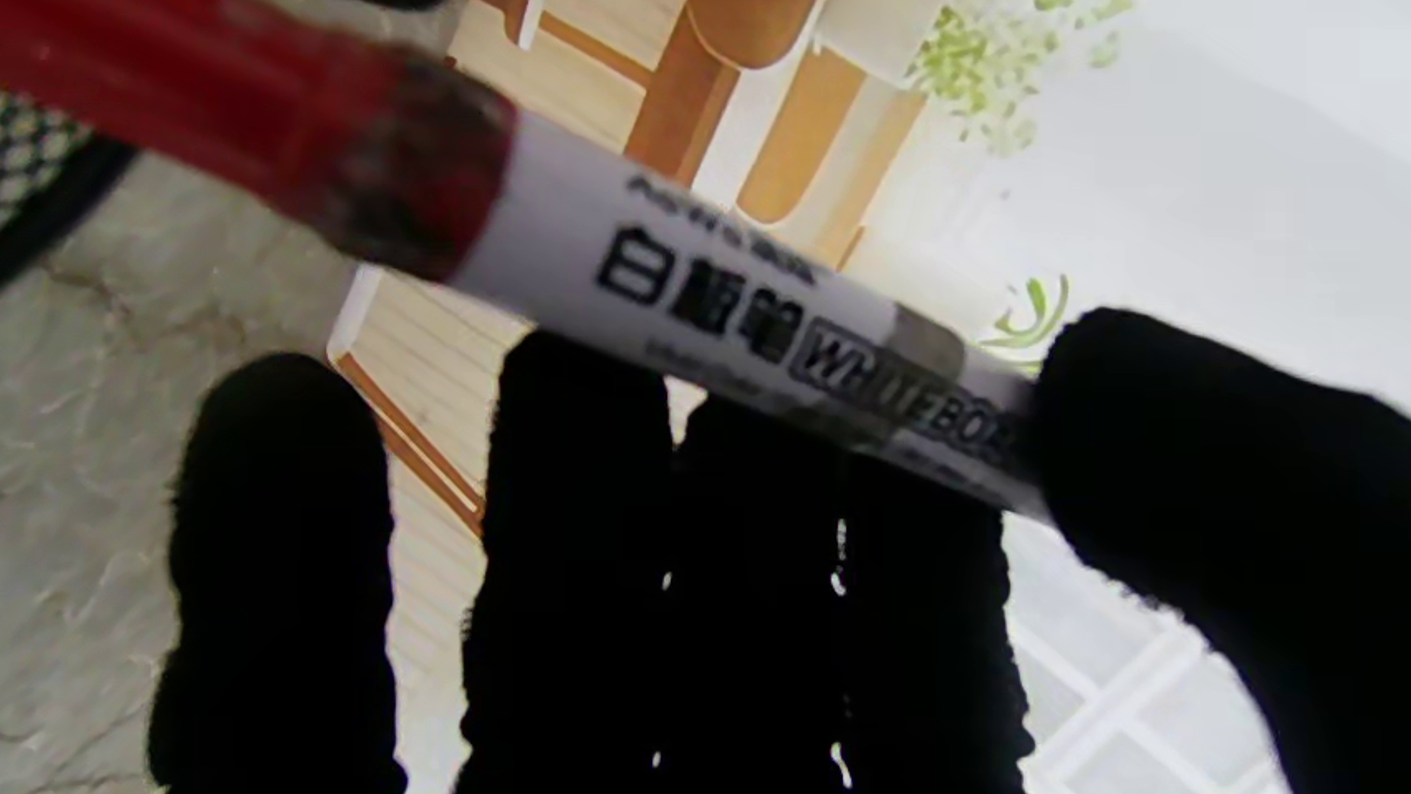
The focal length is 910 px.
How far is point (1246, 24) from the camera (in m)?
0.253
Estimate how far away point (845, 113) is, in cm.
30.4
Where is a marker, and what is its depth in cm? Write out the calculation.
Location: (383, 150)
Edges: (405, 271), (483, 86)
Size in pixels = sqrt((483 - 405)^2 + (271 - 86)^2) = 201 px
Actual size: about 1.2 cm
Distance = focal length * actual size / size in pixels = 910 * 1.2 / 201 = 5.4 cm
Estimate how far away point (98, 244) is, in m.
0.237
